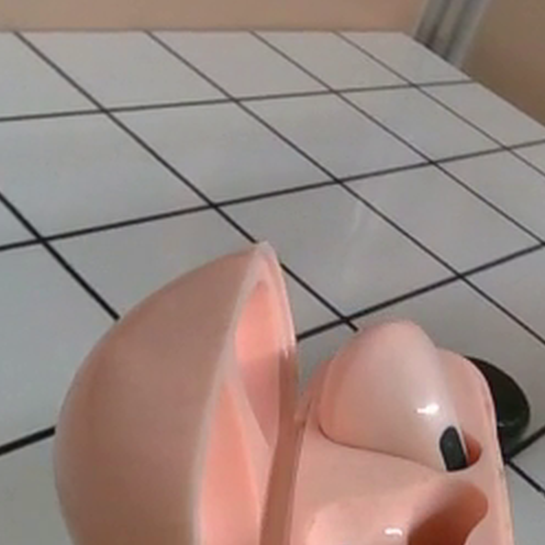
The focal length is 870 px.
Q: To push the lid toward the pale pink earbud at (385, 394), which side of the lid does my hand go on, right or left, from the camera's view?
A: Left.
Q: If you cut the photo vertically between the lid and the pale pink earbud at (385, 394), would the pale pink earbud at (385, 394) be on the left-hand piece?
A: No.
